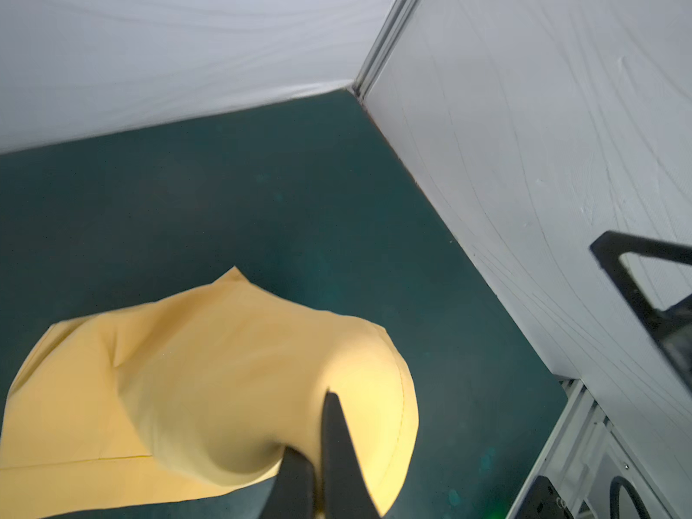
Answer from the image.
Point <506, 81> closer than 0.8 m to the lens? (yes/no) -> yes
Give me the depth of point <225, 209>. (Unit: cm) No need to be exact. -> Somewhere near 43 cm.
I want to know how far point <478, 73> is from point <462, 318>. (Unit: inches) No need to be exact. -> I'd say 15 in.
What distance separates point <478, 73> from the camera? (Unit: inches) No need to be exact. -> 20 in or so.
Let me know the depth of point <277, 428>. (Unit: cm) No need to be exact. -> It's 8 cm away.
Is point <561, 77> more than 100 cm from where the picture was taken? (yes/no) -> no
